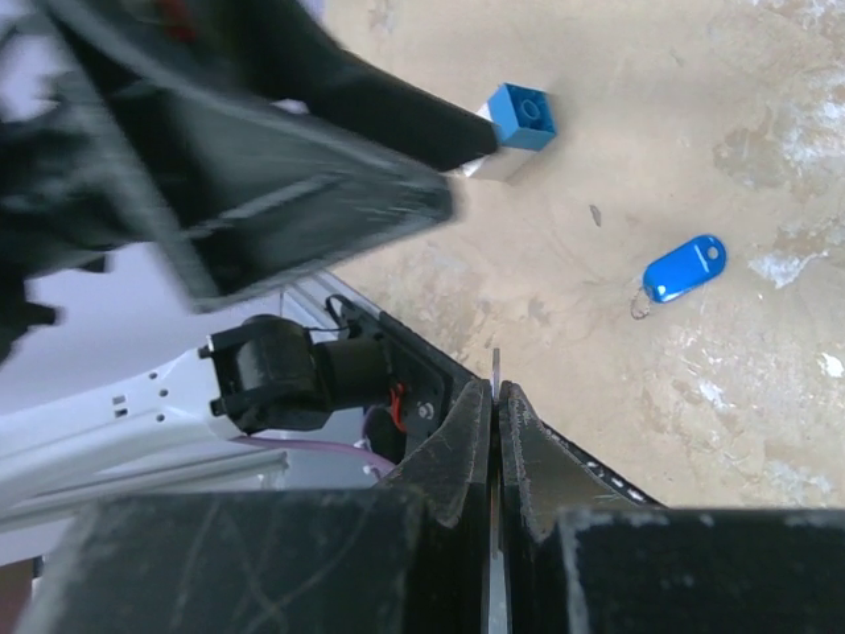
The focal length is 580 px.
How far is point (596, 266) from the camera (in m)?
0.337
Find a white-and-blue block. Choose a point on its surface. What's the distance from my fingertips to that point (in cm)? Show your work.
Where the fingertips would meet: pixel (494, 426), depth ~ 14.8 cm
White-and-blue block: pixel (516, 108), depth ~ 34.3 cm
Forward = object depth - fingertip depth = 34.3 - 14.8 = 19.5 cm
Right of the fingertips ~ 1.1 cm
Down from the fingertips ~ -15.5 cm
Total distance = sqrt(forward**2 + right**2 + down**2) = sqrt(19.5**2 + 1.1**2 + (-15.5)**2) = 24.9 cm
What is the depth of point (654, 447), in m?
0.315
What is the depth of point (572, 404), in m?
0.362
